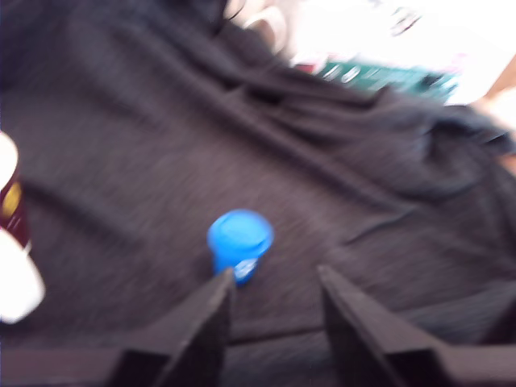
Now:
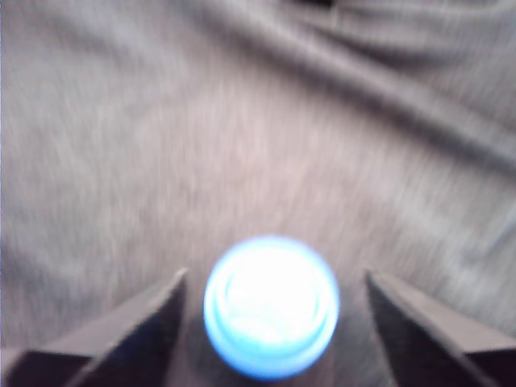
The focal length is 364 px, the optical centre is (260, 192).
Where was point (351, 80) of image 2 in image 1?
[286, 147]
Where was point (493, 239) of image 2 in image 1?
[357, 234]
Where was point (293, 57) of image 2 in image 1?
[252, 131]
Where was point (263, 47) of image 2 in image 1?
[234, 124]
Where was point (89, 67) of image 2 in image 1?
[121, 124]
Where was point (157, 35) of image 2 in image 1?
[166, 109]
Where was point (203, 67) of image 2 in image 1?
[196, 131]
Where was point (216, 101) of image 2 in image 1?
[205, 152]
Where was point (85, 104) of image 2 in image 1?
[122, 146]
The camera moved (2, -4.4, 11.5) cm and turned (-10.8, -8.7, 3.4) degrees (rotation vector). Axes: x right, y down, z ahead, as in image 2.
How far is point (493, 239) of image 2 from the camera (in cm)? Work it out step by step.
Match in image 1: (357, 234)
Lens distortion: small
With the camera's turn undone = (357, 234) rotated by (10.8, 8.7, -3.4) degrees = (419, 158)
Parallax in y = 158 - 239 = -81 px
Pixels from centre = 158 - 192 = -34 px
Depth = (focal length * move down - pixels from centre * move ahead) / parallax = (364 * (-4.4) - (-34) * 11.5) / (-81) = (-1601.6 - (-391)) / (-81) = -1210.6 / (-81) = 14.9 cm
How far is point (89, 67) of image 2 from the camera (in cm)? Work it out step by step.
Match in image 1: (121, 124)
Lens distortion: small
With the camera's turn undone = (121, 124) rotated by (10.8, 8.7, -3.4) degrees = (170, 61)
Parallax in x = 170 - 89 = 81 px
Pixels from centre = 170 - 260 = -90 px
Depth = (focal length * move right - pixels from centre * move ahead) / parallax = (364 * 2 - (-90) * 11.5) / 81 = (728 - (-1035)) / 81 = 1763 / 81 = 21.8 cm
